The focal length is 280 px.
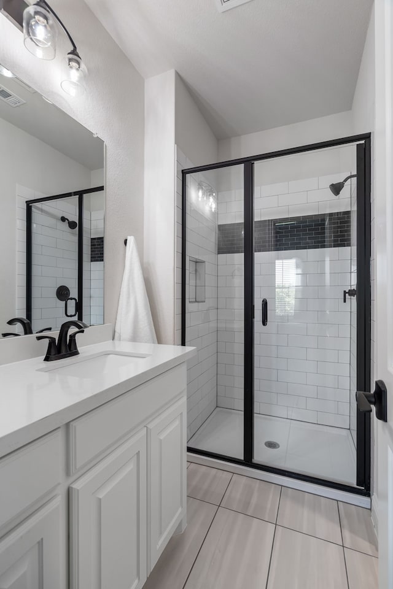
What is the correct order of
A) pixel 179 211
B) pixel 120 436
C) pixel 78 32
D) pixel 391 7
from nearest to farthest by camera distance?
pixel 391 7 < pixel 120 436 < pixel 78 32 < pixel 179 211

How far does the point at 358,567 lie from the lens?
1197 mm

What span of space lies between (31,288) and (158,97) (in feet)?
5.36

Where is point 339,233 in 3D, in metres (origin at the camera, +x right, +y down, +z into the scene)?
(0.99, -0.42, 1.95)

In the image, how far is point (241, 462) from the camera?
73.7 inches

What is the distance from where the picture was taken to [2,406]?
684 millimetres

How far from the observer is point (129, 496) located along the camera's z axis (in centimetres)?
91

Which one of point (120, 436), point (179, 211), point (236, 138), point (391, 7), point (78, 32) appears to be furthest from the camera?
point (236, 138)

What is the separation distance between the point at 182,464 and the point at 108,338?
0.78 m

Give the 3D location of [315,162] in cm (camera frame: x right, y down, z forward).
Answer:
(85, -94, 202)

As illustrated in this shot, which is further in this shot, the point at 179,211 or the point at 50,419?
the point at 179,211

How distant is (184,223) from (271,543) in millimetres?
1894

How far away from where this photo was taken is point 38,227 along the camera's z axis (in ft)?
3.98

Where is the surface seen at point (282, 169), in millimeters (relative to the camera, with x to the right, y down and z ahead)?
(644, -938, 2117)

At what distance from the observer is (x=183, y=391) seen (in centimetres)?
131

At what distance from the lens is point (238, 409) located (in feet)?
7.12

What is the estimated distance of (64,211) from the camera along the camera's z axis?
1359 mm

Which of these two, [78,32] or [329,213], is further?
[329,213]

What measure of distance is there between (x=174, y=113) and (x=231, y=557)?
2.52 metres

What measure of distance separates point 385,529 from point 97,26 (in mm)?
2416

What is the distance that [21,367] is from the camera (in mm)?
1063

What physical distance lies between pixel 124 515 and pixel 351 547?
1.12m

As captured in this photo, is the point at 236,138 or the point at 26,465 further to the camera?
the point at 236,138
